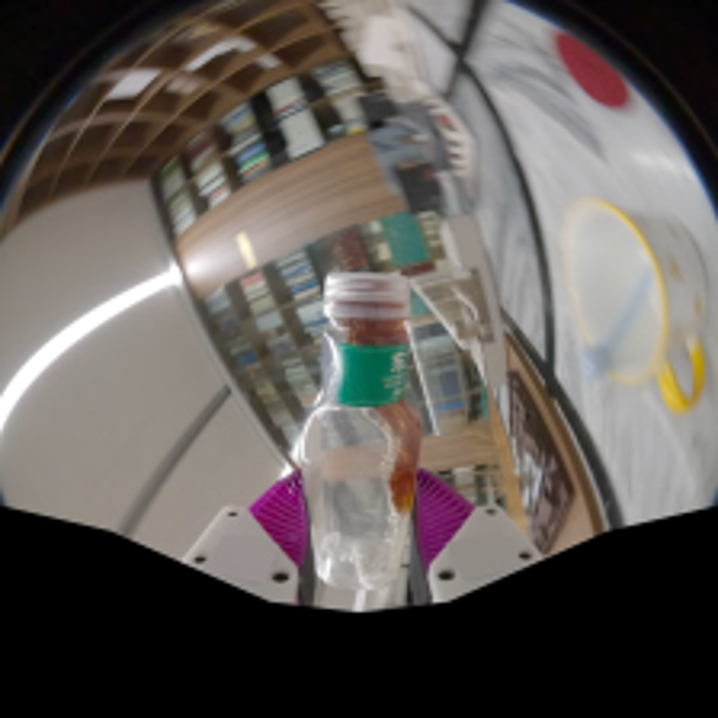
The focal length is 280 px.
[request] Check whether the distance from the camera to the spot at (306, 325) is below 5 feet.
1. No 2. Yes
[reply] 1
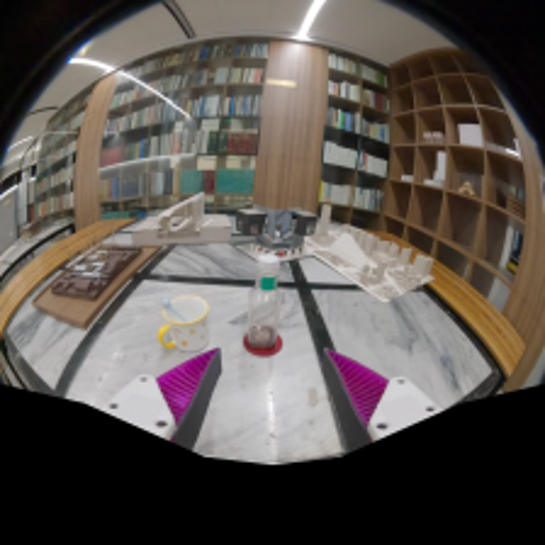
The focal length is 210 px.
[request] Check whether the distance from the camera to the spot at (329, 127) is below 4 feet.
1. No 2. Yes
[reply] 1
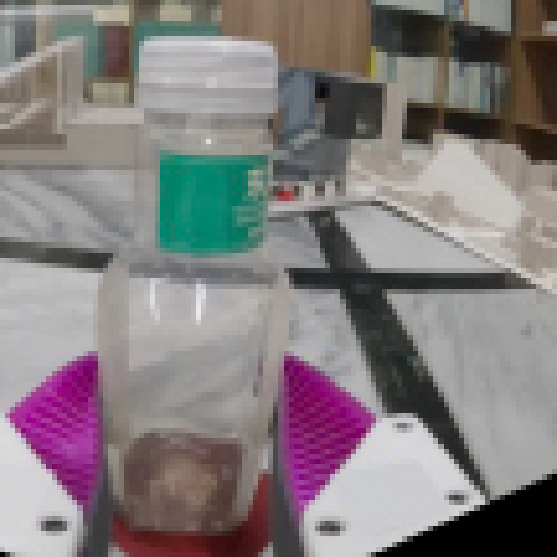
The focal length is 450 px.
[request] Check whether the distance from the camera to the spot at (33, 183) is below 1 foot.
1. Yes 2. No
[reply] 2
